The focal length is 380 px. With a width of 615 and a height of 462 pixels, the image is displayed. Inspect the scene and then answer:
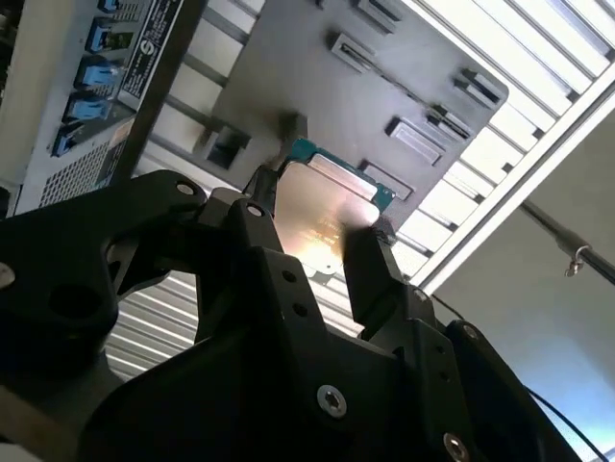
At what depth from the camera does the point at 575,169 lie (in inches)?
50.11

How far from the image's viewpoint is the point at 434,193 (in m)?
0.390

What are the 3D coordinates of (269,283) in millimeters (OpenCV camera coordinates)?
(-8, 11, 80)

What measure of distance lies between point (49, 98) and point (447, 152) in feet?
1.028

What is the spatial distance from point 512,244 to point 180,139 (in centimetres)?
140.1

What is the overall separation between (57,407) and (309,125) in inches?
12.48

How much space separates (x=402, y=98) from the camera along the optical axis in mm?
336

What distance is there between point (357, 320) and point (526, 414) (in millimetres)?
56

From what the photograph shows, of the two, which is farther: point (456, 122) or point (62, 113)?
point (456, 122)

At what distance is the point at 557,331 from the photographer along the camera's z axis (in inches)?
65.65

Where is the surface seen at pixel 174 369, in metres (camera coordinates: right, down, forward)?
(-0.023, 0.024, 0.065)

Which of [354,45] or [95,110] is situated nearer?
[95,110]

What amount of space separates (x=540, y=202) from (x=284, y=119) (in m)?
1.307

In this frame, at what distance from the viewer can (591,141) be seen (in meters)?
1.225

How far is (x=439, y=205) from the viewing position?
39.6 centimetres

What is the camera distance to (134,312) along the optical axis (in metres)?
0.454

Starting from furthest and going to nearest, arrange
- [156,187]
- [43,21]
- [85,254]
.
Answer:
[43,21], [156,187], [85,254]

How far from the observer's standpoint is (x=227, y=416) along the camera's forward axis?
0.204 feet

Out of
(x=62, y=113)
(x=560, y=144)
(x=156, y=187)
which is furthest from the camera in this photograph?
(x=560, y=144)

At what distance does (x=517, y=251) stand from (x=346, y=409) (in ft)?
5.224

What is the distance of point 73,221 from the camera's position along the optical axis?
7.6cm

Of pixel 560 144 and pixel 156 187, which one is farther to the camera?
pixel 560 144

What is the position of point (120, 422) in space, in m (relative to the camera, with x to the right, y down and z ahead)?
(-0.027, 0.027, 0.054)
